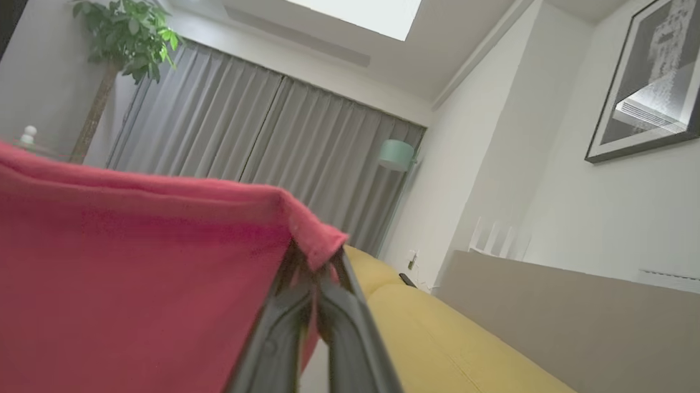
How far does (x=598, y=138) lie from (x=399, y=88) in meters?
2.51

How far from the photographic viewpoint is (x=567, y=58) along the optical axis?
1753mm

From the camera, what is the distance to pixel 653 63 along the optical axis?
47.70 inches

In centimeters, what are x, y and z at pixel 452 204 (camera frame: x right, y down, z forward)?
(51.4, 4.4, 185.3)

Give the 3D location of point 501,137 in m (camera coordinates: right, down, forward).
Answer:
(0.679, -0.265, 1.689)

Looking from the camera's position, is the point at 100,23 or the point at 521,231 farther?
the point at 100,23

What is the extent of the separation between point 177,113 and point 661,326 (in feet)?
12.71

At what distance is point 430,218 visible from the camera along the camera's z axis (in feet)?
7.04

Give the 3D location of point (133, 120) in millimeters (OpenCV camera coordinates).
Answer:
(-2251, -801, 3484)

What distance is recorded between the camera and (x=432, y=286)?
1.64 m

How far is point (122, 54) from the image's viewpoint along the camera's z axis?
9.096 feet

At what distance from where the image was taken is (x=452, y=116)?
2.75m

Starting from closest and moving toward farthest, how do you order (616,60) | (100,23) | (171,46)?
(616,60) → (100,23) → (171,46)

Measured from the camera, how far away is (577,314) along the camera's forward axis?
2.501 feet

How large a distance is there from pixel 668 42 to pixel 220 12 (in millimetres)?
3563

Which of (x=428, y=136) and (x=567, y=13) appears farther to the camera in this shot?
(x=428, y=136)

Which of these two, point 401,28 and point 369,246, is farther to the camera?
point 369,246

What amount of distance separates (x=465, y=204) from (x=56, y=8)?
3.06m

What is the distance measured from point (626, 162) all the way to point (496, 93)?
0.84 m

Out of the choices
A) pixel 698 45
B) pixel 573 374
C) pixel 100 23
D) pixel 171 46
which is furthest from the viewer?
pixel 171 46

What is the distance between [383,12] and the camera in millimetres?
2681

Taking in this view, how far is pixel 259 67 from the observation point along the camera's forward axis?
3641 mm

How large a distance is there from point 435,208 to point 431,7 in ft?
4.50
